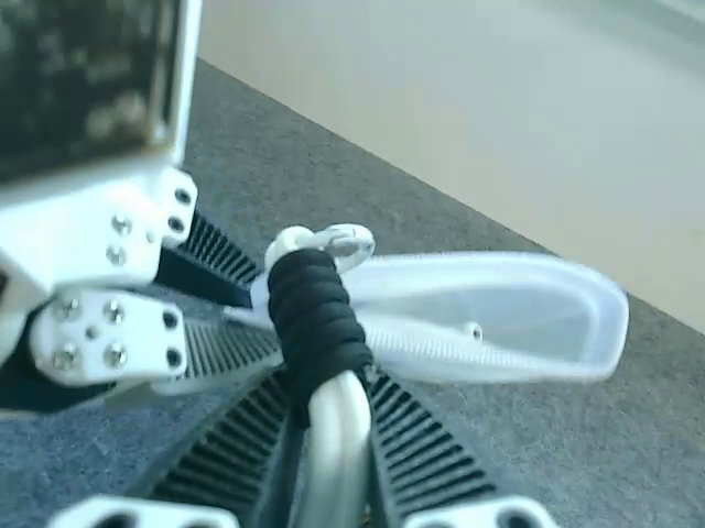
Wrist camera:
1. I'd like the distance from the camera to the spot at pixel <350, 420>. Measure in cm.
9.4 cm
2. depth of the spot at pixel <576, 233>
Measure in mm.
534 mm
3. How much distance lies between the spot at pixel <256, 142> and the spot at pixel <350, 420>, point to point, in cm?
45.4 cm
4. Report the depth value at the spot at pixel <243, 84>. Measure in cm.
59.3 cm
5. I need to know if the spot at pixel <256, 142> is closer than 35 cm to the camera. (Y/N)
N
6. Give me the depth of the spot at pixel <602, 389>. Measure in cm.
40.5 cm
